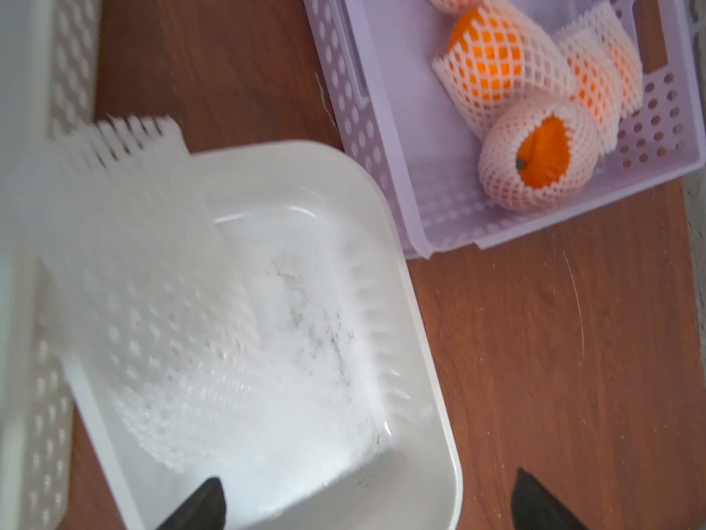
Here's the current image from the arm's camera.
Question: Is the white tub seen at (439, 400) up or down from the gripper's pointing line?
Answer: Down.

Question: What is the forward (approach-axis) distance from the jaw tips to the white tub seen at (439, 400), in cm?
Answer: 9.5 cm.

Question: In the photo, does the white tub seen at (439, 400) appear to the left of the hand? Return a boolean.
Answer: False

